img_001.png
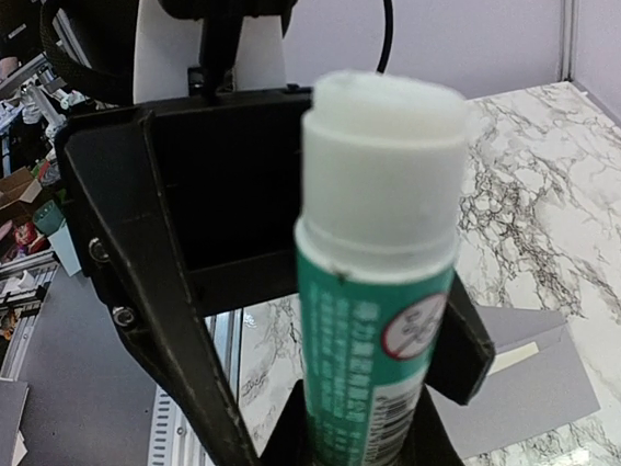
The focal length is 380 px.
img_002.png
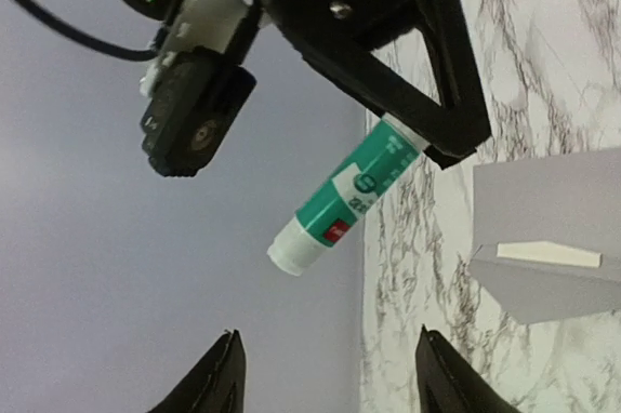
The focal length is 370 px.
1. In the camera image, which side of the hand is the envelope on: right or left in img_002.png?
right
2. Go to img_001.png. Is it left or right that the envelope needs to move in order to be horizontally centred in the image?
left
